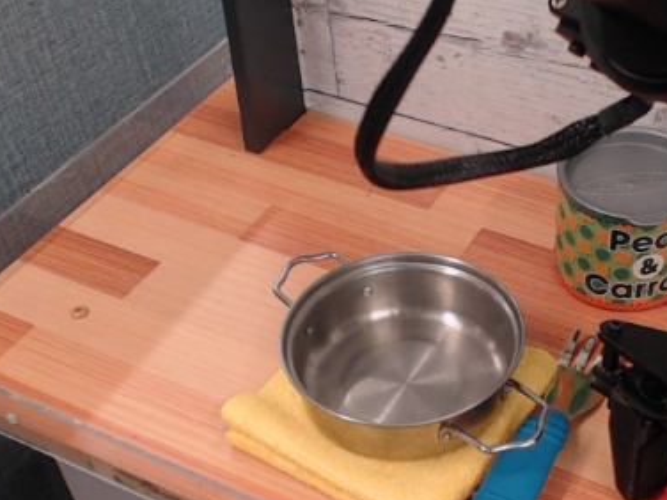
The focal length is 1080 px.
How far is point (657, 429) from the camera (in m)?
0.396
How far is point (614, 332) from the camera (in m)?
0.395
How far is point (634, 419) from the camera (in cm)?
38.9
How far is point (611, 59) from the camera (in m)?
0.250
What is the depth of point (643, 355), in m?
0.385
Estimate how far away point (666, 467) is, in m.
0.421
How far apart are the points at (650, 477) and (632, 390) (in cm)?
4.2
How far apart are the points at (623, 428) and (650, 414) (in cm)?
1.3
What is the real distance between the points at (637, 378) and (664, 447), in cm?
3.5
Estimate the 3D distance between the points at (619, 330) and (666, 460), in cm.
5.8
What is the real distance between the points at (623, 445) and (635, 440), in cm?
0.8
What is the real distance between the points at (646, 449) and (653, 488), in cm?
3.1
